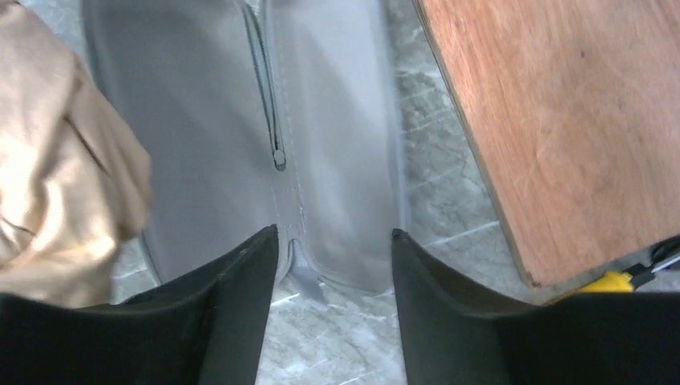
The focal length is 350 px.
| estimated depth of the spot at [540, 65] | 196mm |
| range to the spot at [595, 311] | 32mm |
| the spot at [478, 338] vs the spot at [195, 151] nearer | the spot at [478, 338] |
